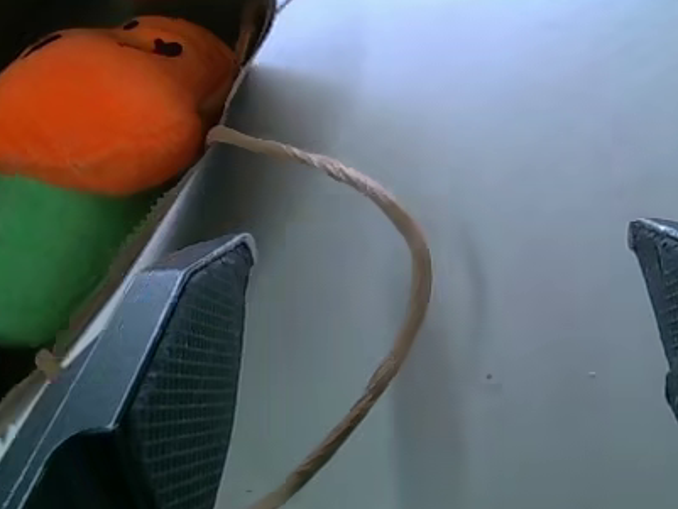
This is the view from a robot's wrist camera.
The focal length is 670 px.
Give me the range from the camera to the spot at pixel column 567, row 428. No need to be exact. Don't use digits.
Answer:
Twelve centimetres
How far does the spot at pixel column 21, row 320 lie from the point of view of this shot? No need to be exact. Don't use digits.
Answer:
Twenty-two centimetres
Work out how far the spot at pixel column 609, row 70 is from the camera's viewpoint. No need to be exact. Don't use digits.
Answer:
Fourteen centimetres
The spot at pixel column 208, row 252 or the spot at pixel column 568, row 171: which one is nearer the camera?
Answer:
The spot at pixel column 208, row 252
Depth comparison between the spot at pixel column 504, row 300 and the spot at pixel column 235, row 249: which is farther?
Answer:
The spot at pixel column 504, row 300
